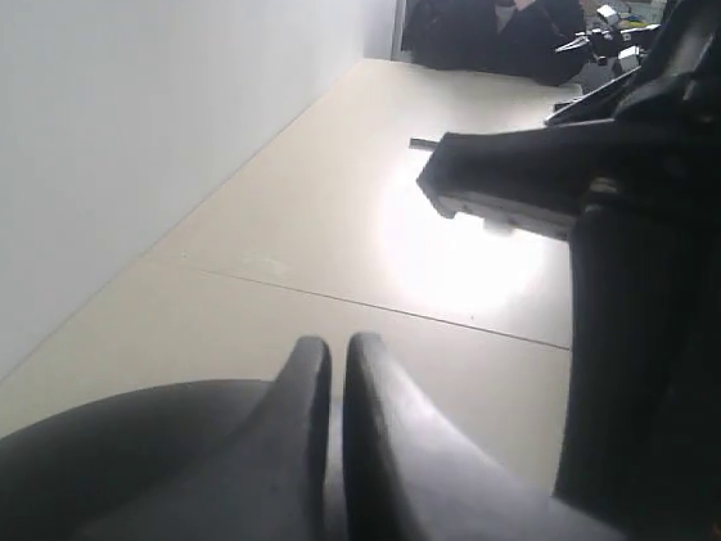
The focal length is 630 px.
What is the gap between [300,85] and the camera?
1.34 m

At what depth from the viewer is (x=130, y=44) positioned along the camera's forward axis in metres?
0.73

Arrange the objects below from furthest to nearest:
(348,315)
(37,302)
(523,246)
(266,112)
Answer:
(266,112), (523,246), (348,315), (37,302)

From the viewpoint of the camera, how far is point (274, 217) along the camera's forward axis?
1.02 meters

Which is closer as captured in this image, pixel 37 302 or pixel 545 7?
pixel 37 302

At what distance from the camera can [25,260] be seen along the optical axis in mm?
653

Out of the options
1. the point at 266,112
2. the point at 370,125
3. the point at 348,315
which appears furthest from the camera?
the point at 370,125

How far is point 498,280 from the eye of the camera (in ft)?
3.00

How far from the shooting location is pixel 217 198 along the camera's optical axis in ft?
3.46

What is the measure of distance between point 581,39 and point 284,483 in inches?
58.23

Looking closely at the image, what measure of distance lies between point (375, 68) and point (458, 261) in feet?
3.35

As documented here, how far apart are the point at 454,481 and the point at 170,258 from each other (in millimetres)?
870

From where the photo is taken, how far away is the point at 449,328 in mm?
817

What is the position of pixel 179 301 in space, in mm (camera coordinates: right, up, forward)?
(-234, -40, 815)

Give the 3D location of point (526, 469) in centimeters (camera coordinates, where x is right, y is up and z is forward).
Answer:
(16.1, -19.4, 63.7)

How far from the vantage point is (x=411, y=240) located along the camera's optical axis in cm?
99.6

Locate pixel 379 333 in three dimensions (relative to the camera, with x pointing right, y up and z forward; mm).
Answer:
(24, -79, 799)

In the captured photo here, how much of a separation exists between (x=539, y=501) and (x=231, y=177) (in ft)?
3.63

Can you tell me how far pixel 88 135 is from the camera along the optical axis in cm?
70.1

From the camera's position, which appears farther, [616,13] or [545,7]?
[545,7]

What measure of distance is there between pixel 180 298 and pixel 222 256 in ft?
0.38

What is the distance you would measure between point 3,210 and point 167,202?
1.024ft

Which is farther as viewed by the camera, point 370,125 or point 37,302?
point 370,125
